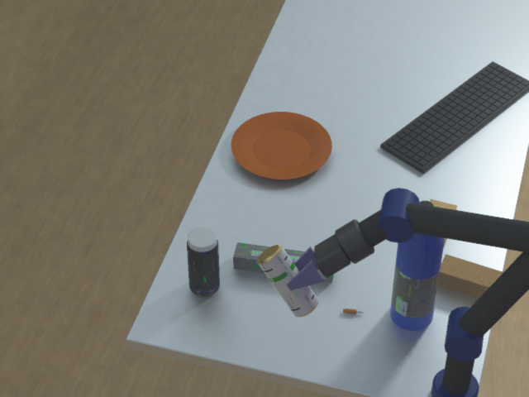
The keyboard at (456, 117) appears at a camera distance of 3.0 m.
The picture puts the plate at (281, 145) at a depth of 2.9 m.
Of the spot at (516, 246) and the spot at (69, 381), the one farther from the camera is the spot at (69, 381).
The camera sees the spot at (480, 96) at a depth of 3.0 m.
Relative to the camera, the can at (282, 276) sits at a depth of 2.2 m.
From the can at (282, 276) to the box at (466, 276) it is 0.5 m.
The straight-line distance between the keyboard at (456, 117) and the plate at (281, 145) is 0.4 m.
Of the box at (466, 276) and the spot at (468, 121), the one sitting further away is the spot at (468, 121).
